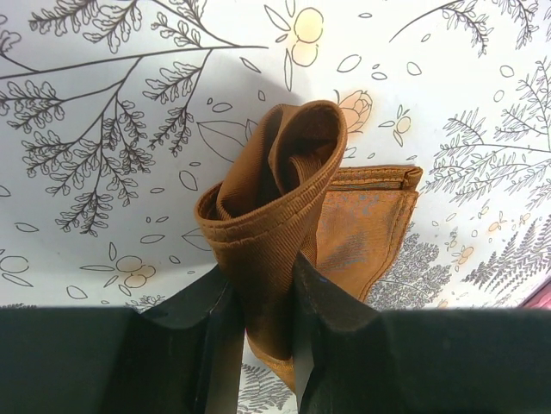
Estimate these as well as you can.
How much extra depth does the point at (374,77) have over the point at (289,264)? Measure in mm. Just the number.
20
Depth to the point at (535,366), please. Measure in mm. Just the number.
30
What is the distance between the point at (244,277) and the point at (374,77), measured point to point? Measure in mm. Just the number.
88
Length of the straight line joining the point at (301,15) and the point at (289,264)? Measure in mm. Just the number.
77
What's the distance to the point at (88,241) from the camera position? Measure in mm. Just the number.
119
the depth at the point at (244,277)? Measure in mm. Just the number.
101
